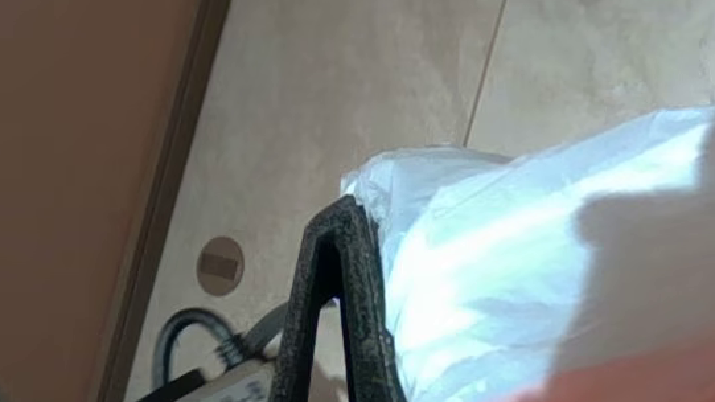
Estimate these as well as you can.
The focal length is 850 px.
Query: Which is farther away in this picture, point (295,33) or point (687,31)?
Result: point (295,33)
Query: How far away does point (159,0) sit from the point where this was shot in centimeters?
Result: approximately 76.8 centimeters
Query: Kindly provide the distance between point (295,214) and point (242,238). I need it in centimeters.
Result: approximately 5.9 centimeters
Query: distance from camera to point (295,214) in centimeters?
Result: approximately 75.4 centimeters
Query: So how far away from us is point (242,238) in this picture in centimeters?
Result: approximately 77.5 centimeters
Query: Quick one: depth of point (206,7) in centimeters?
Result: approximately 80.6 centimeters
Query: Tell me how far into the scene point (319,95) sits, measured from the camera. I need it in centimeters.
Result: approximately 75.3 centimeters
